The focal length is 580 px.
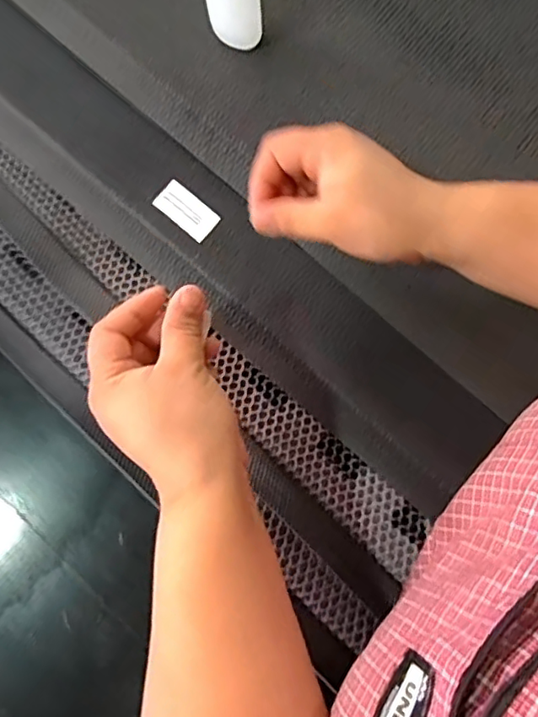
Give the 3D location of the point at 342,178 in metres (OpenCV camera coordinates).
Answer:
(0.044, -0.108, 0.341)

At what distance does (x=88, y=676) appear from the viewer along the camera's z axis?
429mm

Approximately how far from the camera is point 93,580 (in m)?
0.445

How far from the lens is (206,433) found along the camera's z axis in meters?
0.322

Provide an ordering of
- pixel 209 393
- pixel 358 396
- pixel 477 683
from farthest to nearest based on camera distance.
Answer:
pixel 358 396, pixel 209 393, pixel 477 683

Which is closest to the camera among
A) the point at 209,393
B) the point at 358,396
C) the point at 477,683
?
the point at 477,683

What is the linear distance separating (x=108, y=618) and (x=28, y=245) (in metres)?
0.288

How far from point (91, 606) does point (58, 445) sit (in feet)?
0.395

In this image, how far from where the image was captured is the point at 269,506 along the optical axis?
0.423 meters

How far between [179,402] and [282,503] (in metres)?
0.141

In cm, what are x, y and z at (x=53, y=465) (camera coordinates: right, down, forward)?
(-16.6, 8.2, 46.1)

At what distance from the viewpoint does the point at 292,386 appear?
43.6cm

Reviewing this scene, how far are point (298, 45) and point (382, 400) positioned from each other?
29.9 centimetres

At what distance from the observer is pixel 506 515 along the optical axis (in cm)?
27.7

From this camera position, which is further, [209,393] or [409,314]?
[409,314]

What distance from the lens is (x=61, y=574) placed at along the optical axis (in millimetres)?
443

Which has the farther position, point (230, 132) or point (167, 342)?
point (230, 132)

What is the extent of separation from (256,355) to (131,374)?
0.127 m

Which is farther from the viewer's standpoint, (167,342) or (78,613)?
(78,613)

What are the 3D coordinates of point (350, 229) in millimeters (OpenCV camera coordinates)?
(49, -78, 345)

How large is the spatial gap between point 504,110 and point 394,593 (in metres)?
0.378

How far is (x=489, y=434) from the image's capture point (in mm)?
415

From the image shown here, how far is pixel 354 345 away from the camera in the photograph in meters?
0.437
